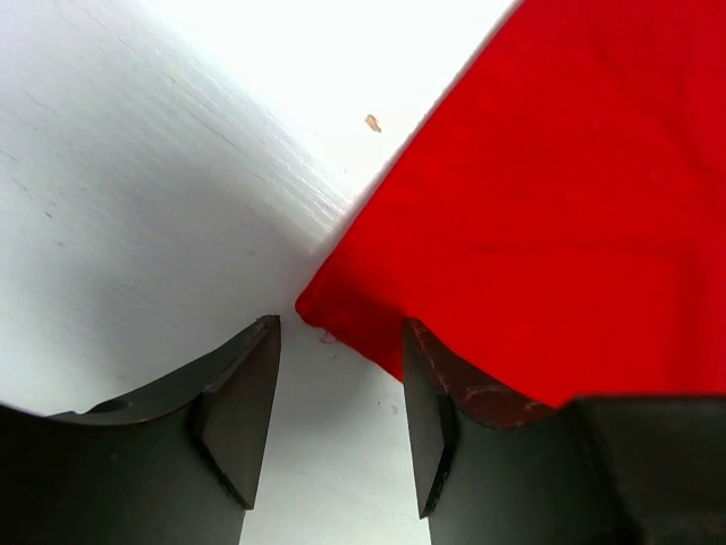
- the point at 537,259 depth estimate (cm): 16
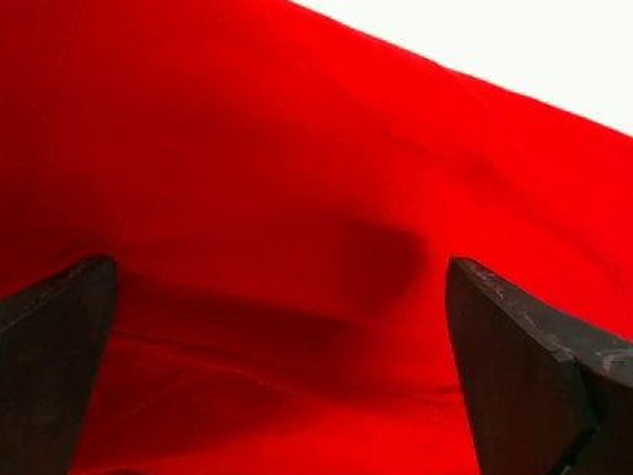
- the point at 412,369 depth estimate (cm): 18
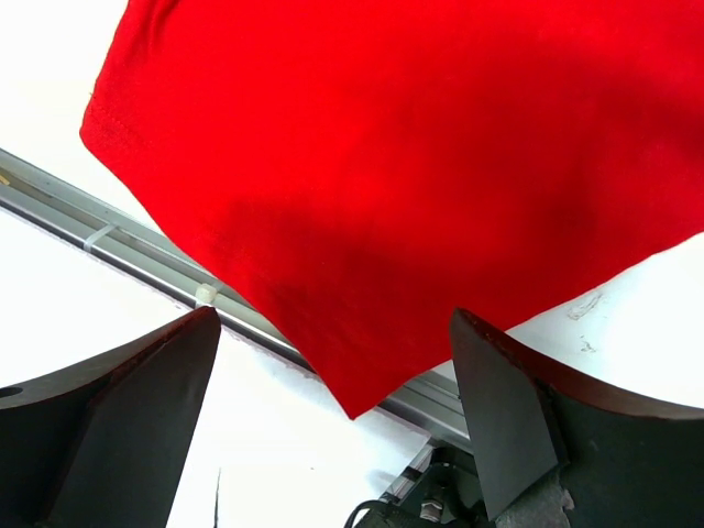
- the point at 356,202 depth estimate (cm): 15
